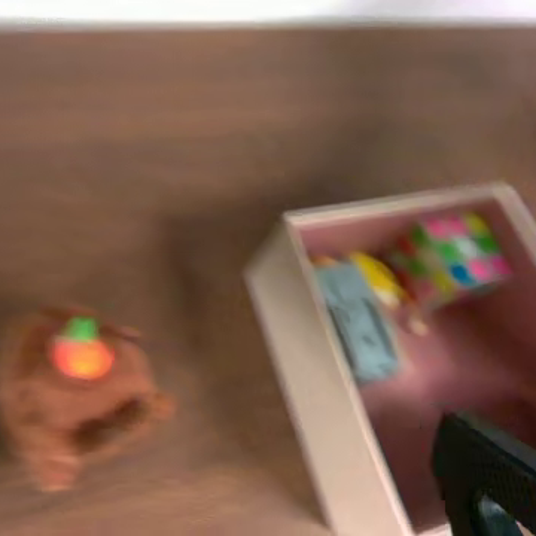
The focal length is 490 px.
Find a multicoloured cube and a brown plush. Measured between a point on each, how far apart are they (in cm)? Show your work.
Multicoloured cube: pixel (447, 261), depth ≈ 35.6 cm
Brown plush: pixel (69, 419), depth ≈ 22.0 cm
Gap across the image ≈ 25.1 cm
Depth gap = 35.6 - 22.0 = 13.6 cm
Distance = √(gap across the image² + depth gap²) = √(25.1² + 13.6²) = 28.5 cm
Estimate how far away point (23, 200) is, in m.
0.368
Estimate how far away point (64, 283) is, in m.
0.347
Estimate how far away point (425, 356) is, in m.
0.384
